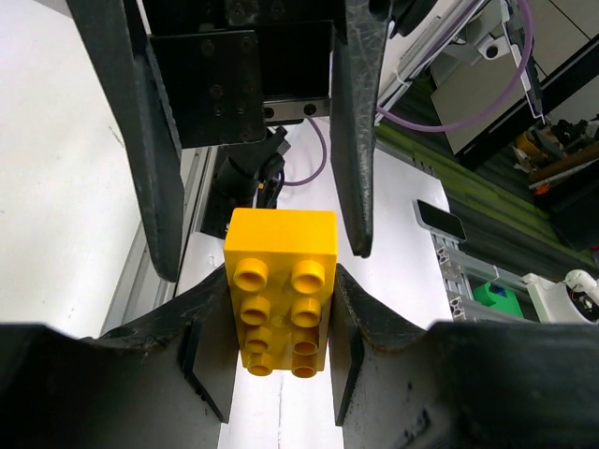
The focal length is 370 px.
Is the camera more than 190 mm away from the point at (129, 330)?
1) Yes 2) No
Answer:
2)
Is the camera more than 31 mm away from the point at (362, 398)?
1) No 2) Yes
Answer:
2)
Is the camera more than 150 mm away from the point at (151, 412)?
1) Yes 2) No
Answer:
2)
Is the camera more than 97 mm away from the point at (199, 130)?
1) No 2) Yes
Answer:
2)
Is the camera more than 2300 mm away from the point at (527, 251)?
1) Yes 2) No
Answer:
1)
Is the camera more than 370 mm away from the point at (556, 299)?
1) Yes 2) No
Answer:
1)
